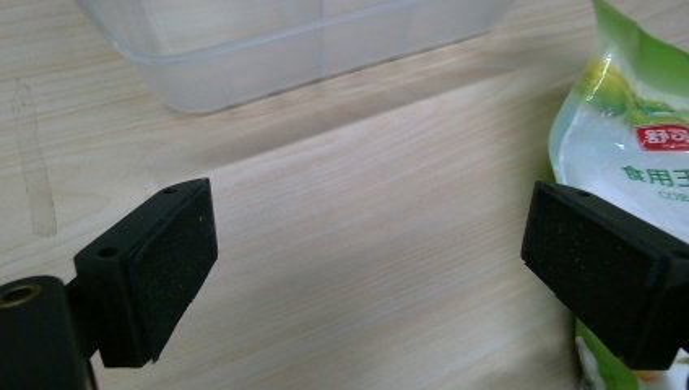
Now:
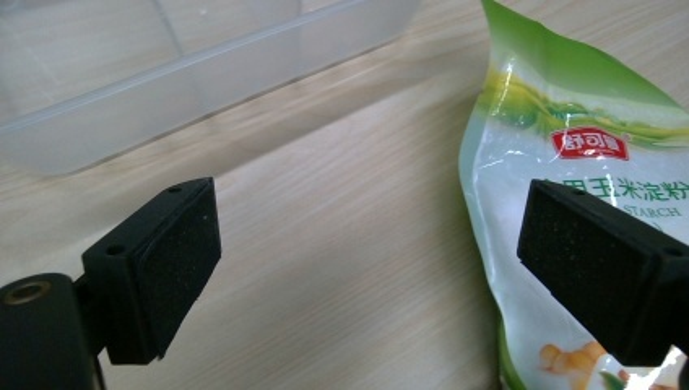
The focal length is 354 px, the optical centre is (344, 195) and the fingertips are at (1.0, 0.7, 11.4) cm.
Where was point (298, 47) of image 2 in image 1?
[407, 26]
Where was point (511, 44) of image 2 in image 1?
[611, 37]
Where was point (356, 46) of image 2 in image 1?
[451, 34]
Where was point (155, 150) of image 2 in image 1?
[270, 104]
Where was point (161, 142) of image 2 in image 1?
[275, 98]
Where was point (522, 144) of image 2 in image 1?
[609, 132]
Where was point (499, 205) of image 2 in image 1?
[584, 183]
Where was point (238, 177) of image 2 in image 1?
[341, 135]
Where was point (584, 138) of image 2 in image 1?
[669, 134]
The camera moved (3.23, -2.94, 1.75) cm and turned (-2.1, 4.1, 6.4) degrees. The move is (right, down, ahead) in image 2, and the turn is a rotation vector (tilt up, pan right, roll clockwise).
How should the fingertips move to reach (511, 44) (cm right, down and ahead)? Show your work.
In image 1: (611, 37)
Lens distortion: small
Without the rotation = (611, 37) rotated by (2.1, -4.1, -6.4) degrees = (559, 2)
Parallax in x = 559 - 511 = 48 px
Pixels from centre = 559 - 344 = 215 px
Depth = (focal length * move right - pixels from centre * move ahead) / parallax = (354 * 3.23 - 215 * 1.75) / 48 = (1143.42 - 376.25) / 48 = 767.17 / 48 = 16.0 cm
Right of the camera = (x - centre x) * depth / focal length = (511 - 344) * 16.0 / 354 = 7.5 cm
Down from the camera = (y - centre y) * depth / focal length = (44 - 195) * 16.0 / 354 = -6.8 cm
Offset = (right, down, depth) - fingertips = (7.5, -6.8, 16.0) - (1.0, 0.7, 11.4) = (6.5, -7.5, 4.6) cm
Between the fingers? no
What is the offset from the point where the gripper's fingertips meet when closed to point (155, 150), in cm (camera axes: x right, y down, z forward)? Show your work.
In image 1: (270, 104)
Lens distortion: small
Without the rotation = (270, 104) rotated by (2.1, -4.1, -6.4) degrees = (231, 99)
Parallax in x = 231 - 155 = 76 px
Pixels from centre = 231 - 344 = -113 px
Depth = (focal length * move right - pixels from centre * move ahead) / parallax = (354 * 3.23 - (-113) * 1.75) / 76 = (1143.42 - (-197.75)) / 76 = 1341.17 / 76 = 17.6 cm
Right of the camera = (x - centre x) * depth / focal length = (155 - 344) * 17.6 / 354 = -9.4 cm
Down from the camera = (y - centre y) * depth / focal length = (150 - 195) * 17.6 / 354 = -2.2 cm
Offset = (right, down, depth) - fingertips = (-9.4, -2.2, 17.6) - (1.0, 0.7, 11.4) = (-10.4, -2.9, 6.2) cm
Between the fingers? no
